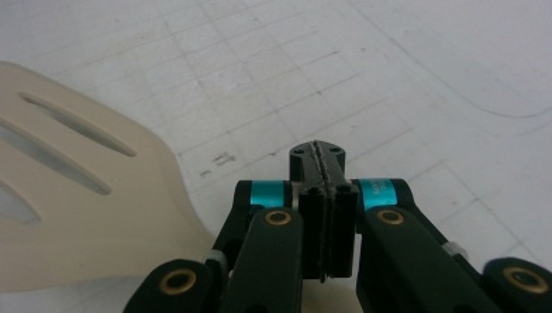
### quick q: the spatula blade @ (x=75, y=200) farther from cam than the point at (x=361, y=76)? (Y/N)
N

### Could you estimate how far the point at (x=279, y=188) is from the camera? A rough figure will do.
77 mm

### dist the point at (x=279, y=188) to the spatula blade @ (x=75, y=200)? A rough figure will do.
67 mm

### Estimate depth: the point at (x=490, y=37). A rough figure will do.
165 mm

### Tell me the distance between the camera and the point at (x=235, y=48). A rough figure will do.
166 mm

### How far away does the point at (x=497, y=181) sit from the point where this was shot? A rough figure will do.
120 mm

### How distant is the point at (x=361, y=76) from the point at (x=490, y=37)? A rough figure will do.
81 mm

